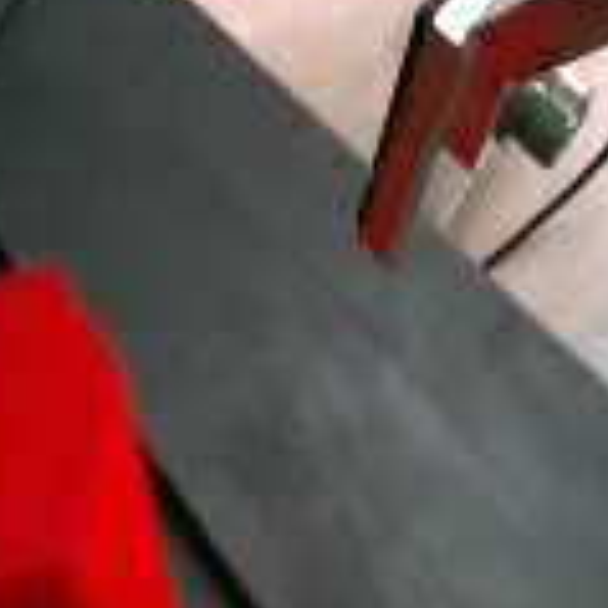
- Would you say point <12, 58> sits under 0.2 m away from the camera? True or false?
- false
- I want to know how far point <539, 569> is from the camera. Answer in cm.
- Roughly 38.1 cm.
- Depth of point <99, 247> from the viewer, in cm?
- It's roughly 41.8 cm from the lens.
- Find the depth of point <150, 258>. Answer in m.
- Somewhere near 0.420 m.
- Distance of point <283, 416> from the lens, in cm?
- It's roughly 39.1 cm from the lens.
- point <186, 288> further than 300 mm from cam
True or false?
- true
